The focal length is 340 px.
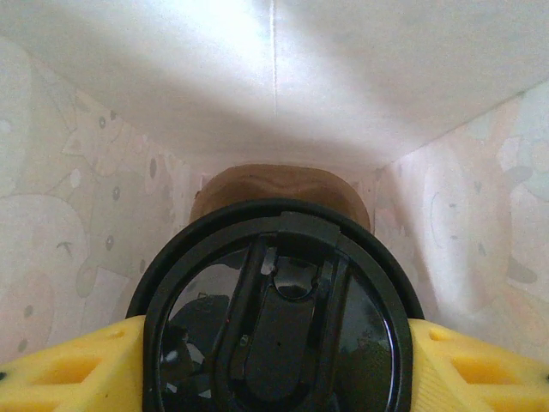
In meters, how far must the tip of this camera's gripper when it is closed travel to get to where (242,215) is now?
0.04

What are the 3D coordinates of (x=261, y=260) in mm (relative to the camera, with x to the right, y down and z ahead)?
(-3, 13, 85)

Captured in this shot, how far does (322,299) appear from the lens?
0.273ft

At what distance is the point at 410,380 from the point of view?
83 mm

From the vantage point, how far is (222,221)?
0.308 ft

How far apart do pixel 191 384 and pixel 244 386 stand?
0.041ft

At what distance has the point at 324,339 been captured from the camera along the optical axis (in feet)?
0.26

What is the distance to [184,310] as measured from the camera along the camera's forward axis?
0.08m

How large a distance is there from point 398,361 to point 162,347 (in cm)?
5.6

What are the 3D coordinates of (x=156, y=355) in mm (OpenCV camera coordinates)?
(-28, 35, 80)

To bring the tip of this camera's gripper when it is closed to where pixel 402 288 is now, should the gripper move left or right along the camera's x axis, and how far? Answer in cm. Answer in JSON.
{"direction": "right", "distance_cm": 3.4}

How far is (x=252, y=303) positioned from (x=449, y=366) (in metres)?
0.04

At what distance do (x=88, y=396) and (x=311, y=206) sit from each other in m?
0.07

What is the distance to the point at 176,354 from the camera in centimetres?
8.1

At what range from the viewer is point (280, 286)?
85 millimetres

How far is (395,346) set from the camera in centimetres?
8.0

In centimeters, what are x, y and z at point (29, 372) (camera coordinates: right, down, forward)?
(-4.8, 3.2, 6.6)

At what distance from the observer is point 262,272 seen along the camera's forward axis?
0.08 metres

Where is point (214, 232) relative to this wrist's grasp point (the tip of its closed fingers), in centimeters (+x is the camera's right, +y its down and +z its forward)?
(-1.7, -2.9, 0.1)

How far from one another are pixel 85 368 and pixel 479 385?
76 millimetres

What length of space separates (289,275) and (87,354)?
48 millimetres
